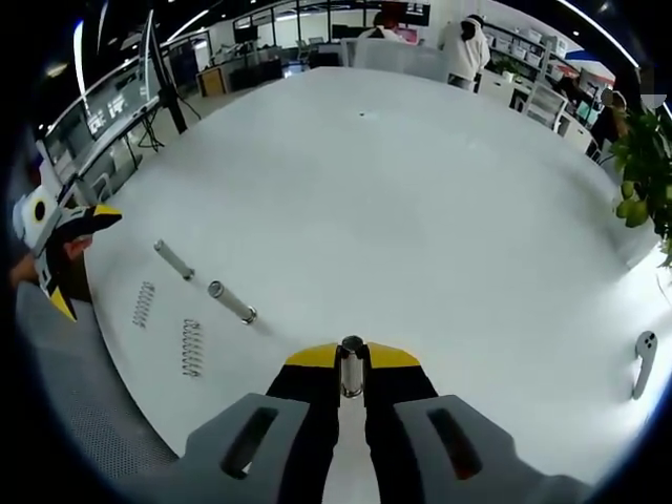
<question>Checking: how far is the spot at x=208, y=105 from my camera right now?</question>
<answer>126.6 in.</answer>
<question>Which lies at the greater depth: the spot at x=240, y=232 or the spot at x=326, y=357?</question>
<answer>The spot at x=240, y=232.</answer>
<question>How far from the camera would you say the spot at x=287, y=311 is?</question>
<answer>6.9 in.</answer>
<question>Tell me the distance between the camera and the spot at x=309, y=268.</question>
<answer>7.9 in.</answer>
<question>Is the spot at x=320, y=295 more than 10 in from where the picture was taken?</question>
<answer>No.</answer>
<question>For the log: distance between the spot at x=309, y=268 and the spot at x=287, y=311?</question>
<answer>1.8 in.</answer>
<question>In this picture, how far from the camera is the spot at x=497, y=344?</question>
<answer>5.8 in.</answer>
